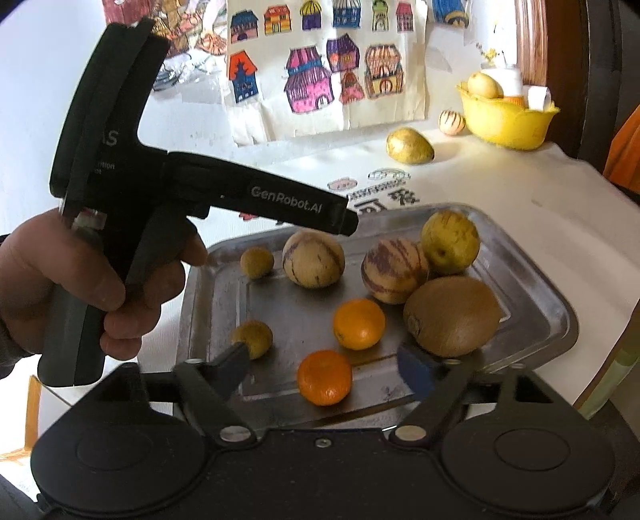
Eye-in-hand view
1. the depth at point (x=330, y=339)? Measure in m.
Maybe 0.213 m.
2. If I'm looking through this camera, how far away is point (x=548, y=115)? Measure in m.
Close to 0.352 m.
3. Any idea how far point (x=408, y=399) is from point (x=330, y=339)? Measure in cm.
It comes to 7.1 cm.
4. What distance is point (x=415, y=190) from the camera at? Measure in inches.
Depth: 14.2 in.
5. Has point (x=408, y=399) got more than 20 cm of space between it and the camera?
No
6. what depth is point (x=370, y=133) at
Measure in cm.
Roughly 49.4 cm.
